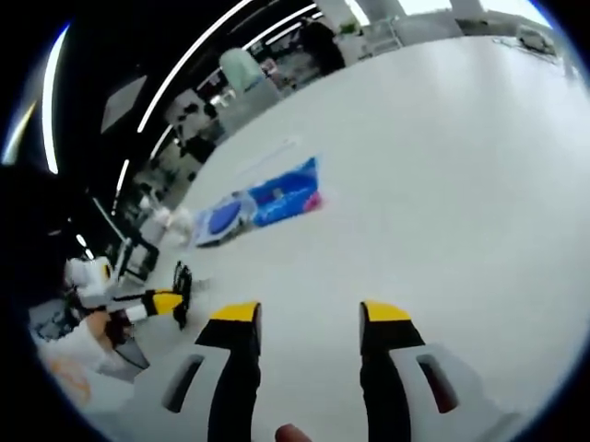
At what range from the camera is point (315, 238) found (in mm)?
229

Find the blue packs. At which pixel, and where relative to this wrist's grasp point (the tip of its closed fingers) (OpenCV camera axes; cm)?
(267, 201), offset (-7.2, -8.0, 18.9)

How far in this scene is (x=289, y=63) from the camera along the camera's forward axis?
2.314m

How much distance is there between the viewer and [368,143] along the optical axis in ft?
0.915

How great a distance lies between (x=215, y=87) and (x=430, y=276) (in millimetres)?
4002

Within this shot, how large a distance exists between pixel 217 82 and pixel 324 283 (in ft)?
12.865

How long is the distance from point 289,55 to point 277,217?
3130 millimetres

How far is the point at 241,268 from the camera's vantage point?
275mm

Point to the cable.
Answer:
(182, 290)

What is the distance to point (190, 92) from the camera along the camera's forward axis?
2950mm

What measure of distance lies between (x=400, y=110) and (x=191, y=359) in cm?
40.0

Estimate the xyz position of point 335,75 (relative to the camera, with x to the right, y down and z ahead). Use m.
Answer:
(0.131, -0.609, 0.678)

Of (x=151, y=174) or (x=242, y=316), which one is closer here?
(x=242, y=316)

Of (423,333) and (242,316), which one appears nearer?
(242,316)

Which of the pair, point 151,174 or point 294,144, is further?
point 151,174

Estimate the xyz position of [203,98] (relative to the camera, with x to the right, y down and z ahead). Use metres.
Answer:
(-1.931, -2.254, 2.842)

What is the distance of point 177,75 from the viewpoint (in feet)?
8.737

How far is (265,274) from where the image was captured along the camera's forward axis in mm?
241

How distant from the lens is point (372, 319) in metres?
0.082
